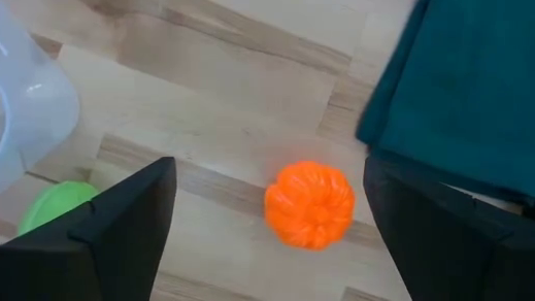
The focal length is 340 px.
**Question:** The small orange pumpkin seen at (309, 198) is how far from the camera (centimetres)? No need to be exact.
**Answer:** Estimated at 18 cm.

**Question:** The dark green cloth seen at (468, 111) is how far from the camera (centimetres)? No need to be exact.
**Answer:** Estimated at 21 cm.

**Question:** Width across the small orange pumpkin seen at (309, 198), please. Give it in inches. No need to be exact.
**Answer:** I'd put it at 2 in.

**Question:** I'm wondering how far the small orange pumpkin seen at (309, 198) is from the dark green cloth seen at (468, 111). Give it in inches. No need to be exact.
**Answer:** Straight line: 5 in.

